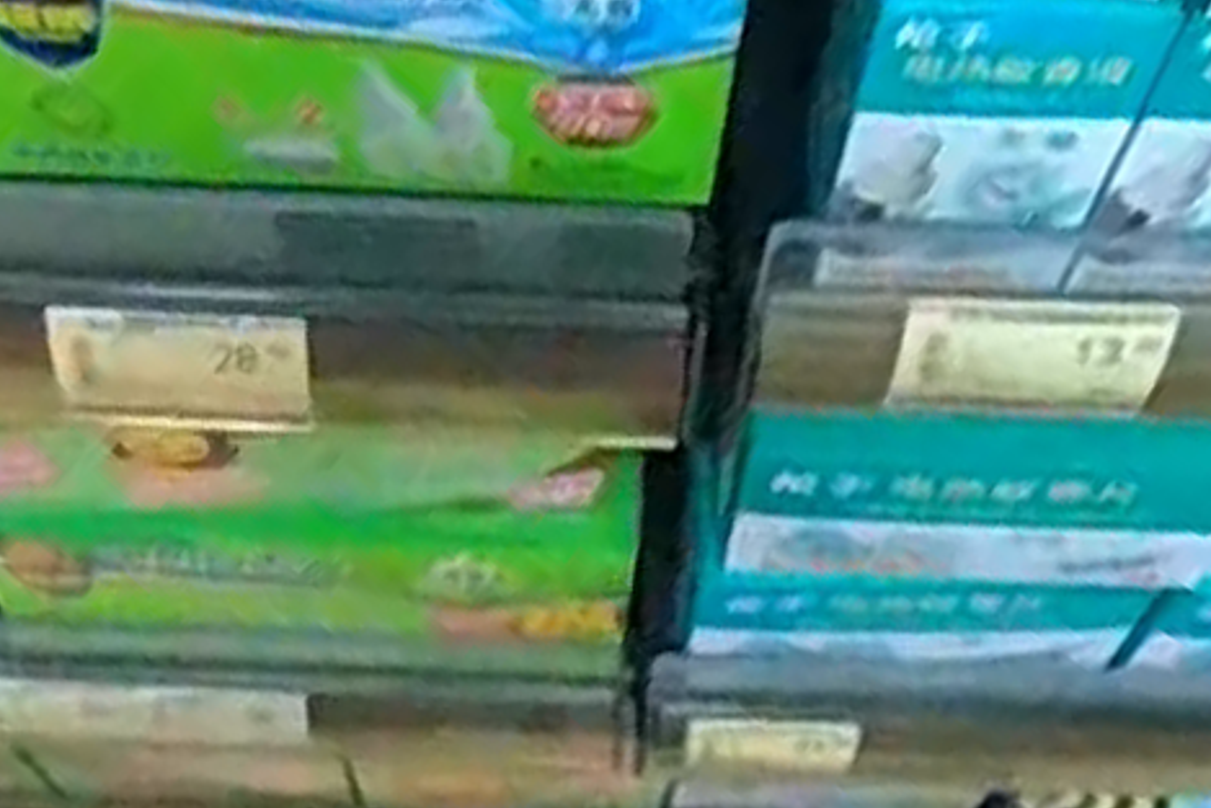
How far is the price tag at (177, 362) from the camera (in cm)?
45.6
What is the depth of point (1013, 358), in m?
0.44
